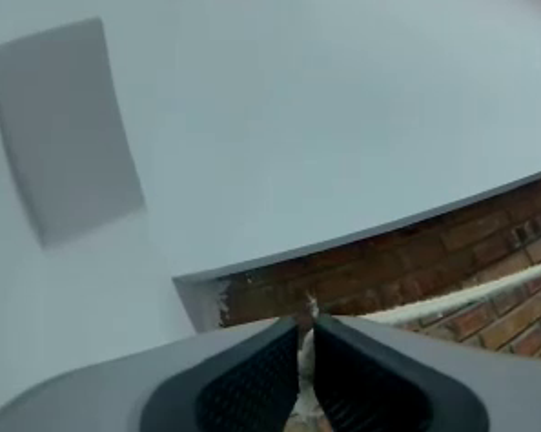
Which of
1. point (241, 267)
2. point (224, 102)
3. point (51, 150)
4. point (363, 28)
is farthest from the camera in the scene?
point (363, 28)

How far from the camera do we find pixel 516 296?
1.550 ft

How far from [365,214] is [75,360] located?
15.53 inches

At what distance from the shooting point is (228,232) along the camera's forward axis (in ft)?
1.185

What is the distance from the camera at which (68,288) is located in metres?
0.276

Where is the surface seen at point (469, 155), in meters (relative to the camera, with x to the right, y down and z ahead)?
(0.366, -0.105, 0.424)

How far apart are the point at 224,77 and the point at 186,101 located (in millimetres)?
86

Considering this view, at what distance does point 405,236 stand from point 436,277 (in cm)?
10.6

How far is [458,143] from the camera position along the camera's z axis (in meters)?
0.434

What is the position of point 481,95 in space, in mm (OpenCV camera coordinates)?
(488, -271, 490)

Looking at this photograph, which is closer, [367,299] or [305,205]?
[305,205]

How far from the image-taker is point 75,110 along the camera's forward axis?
0.239 metres

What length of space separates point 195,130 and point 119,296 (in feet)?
0.864

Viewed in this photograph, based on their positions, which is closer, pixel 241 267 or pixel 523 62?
pixel 241 267

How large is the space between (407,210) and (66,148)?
0.444 meters

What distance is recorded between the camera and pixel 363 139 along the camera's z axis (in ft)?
1.394

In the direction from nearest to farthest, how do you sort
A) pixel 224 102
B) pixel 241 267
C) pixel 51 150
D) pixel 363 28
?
1. pixel 51 150
2. pixel 241 267
3. pixel 224 102
4. pixel 363 28

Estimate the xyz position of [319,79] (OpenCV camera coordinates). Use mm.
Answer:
(90, -257, 471)

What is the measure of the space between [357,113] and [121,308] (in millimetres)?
450

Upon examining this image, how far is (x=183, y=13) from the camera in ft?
1.763

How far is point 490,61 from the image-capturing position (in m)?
0.551

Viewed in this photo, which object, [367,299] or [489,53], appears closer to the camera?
[367,299]

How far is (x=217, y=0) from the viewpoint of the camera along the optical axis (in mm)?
563
